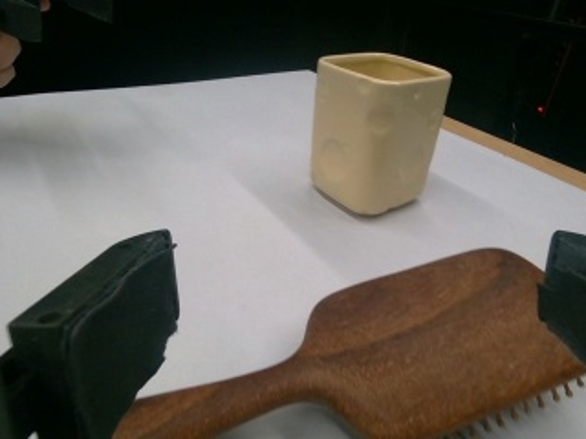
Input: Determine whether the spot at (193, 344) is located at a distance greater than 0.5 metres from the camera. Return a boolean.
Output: False
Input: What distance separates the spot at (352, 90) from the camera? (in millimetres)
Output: 272 millimetres.
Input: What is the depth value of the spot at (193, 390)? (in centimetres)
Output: 16.3 centimetres.
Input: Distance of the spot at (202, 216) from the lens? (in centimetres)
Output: 31.4 centimetres.
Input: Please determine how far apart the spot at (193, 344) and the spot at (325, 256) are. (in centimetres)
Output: 10.6 centimetres.
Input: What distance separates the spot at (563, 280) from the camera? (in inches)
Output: 3.1 inches.
